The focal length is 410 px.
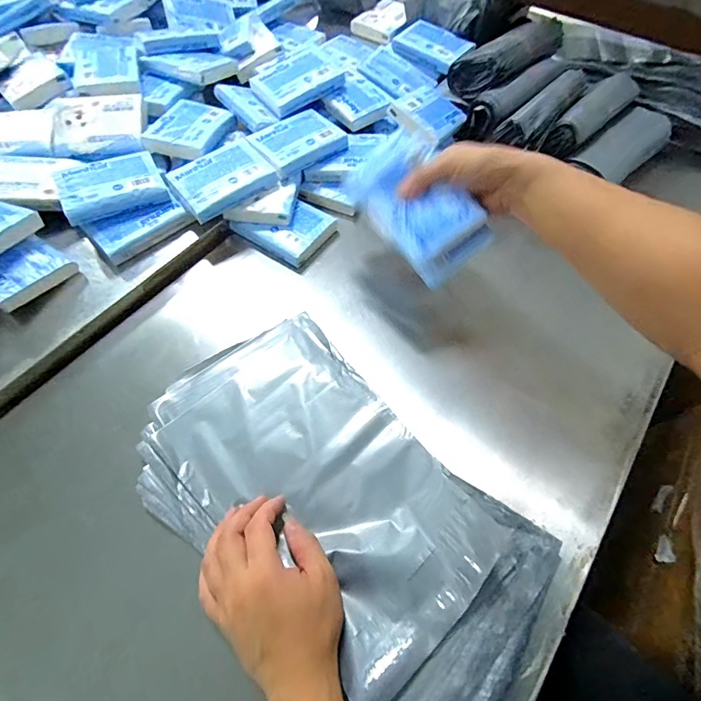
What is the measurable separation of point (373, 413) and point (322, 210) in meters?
0.304

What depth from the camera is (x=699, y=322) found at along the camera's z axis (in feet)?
0.972

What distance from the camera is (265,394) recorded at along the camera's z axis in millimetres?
432

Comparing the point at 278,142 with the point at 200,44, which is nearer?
the point at 278,142

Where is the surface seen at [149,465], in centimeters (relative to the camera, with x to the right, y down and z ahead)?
(-19.2, 10.9, 38.6)

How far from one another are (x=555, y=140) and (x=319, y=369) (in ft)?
1.504

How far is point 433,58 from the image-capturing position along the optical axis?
66.0 centimetres

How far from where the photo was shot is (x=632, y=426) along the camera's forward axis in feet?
1.376

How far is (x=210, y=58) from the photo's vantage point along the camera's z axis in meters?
0.628

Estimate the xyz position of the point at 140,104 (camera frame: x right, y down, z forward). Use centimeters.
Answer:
(-28.6, -33.5, 55.3)

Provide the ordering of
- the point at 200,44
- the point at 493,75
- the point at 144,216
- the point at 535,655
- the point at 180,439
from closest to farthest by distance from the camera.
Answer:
the point at 535,655, the point at 180,439, the point at 144,216, the point at 493,75, the point at 200,44

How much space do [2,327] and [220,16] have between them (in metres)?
0.623

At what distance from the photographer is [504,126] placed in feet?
1.848

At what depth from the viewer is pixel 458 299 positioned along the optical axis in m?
0.519

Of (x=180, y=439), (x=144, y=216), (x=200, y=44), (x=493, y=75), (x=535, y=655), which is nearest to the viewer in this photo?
(x=535, y=655)

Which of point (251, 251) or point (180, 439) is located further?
point (251, 251)

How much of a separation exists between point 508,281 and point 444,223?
141 mm

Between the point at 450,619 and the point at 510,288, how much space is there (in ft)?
1.177

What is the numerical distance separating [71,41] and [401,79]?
52.8 cm

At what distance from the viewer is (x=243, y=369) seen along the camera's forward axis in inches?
17.44

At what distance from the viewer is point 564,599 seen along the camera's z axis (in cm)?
34.8

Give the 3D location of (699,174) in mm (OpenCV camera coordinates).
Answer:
(569, -287, 662)

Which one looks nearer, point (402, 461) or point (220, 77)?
point (402, 461)
